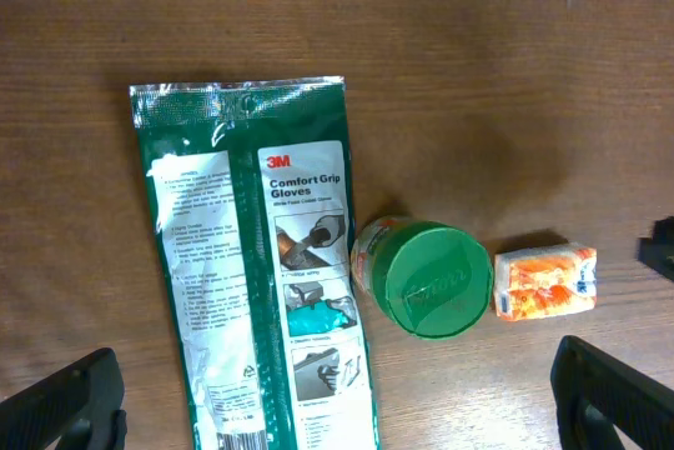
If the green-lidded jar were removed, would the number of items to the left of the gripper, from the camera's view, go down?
No
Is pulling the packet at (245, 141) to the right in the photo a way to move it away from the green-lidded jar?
No
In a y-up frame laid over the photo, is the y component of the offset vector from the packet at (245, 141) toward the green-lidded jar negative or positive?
Negative
